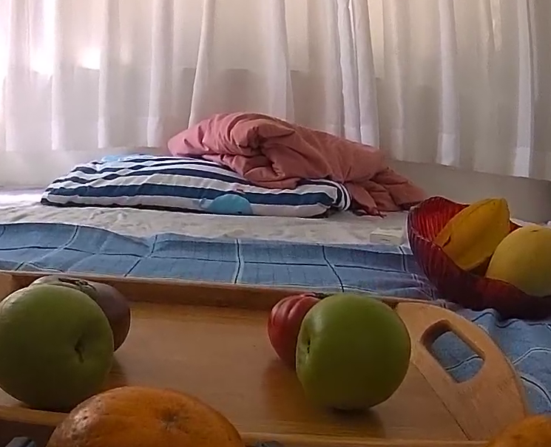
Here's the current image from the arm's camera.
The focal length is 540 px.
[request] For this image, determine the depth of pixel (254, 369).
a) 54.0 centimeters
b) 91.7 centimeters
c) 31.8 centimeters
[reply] c
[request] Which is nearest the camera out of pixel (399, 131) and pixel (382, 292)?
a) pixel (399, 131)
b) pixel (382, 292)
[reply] b
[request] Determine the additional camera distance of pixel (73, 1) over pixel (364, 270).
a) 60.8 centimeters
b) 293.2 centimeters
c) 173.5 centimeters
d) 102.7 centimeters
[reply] d
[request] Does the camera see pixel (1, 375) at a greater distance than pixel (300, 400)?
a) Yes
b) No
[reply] b
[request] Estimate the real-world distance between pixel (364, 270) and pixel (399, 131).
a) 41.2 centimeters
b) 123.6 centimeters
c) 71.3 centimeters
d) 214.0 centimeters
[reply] b
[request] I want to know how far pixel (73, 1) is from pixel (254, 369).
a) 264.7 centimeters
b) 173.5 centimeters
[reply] b
